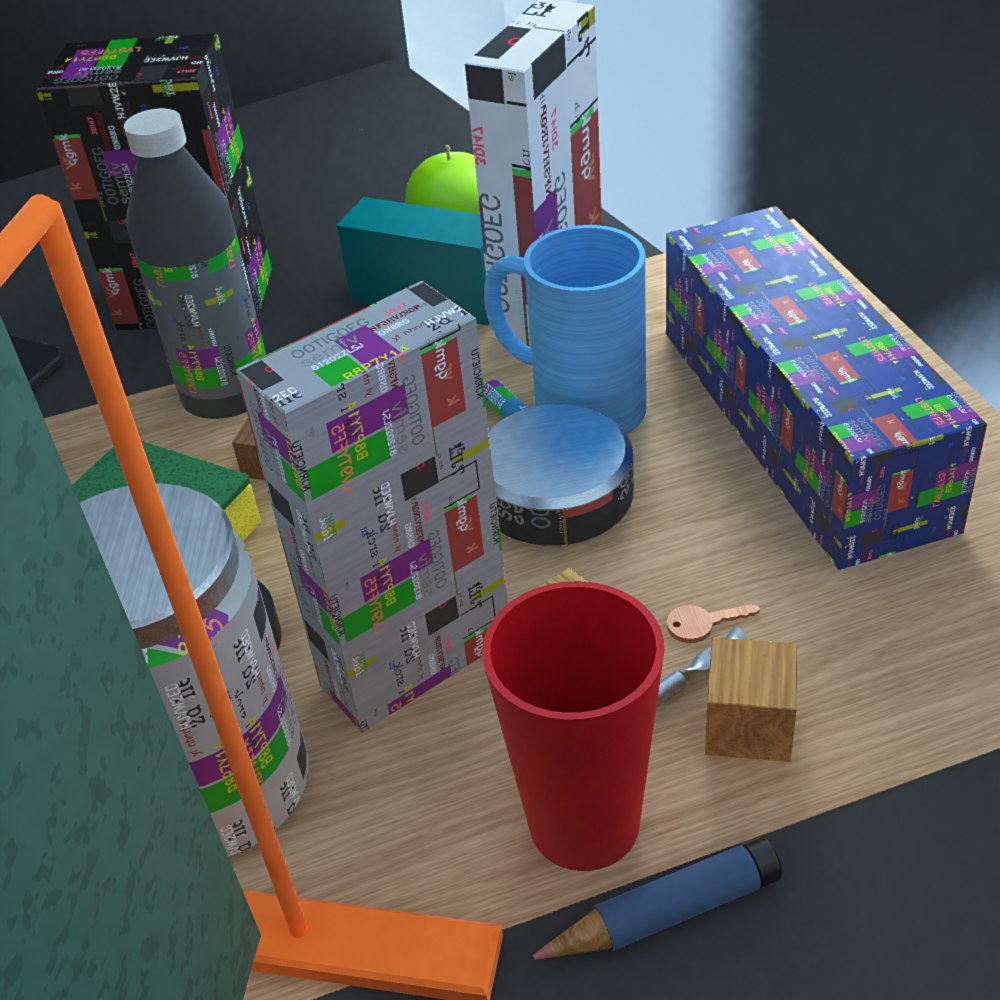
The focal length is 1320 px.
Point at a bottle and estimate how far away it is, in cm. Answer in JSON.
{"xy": [190, 267], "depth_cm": 73.0}
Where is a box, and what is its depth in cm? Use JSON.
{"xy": [383, 495], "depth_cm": 54.2}
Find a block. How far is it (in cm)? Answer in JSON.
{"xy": [413, 253], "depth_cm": 83.6}
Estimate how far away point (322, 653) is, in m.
0.605
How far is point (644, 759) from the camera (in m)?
0.514
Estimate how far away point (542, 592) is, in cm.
51.5
